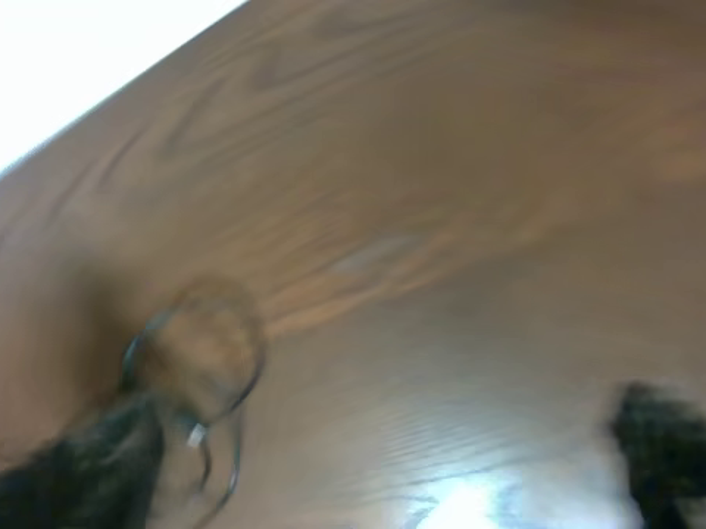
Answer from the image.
Which sits in front relative to the camera, the spot at (411, 340) or the spot at (53, 77)?
=> spot at (411, 340)
Is distance camera to the spot at (422, 47) smaller than 80 cm? Reply YES or NO.
=> YES
From the camera, how far is the spot at (684, 482), in centimeters? Leave out the unit.
=> 7.5
Please report the distance between the lens and the spot at (562, 171). Measure in centimeters. Leave out the unit.
=> 37.7
Please report the distance between the lens and the spot at (131, 448). Measure in centimeters. Leave out the unit.
=> 8.8
Depth reading at the spot at (702, 53), in centimeters? Leave out the unit.
=> 34.1
I need the actual distance from the spot at (422, 47) to the spot at (411, 340), not the on-screen one. Measure in centimeters. Leave out the unit.
=> 26.5
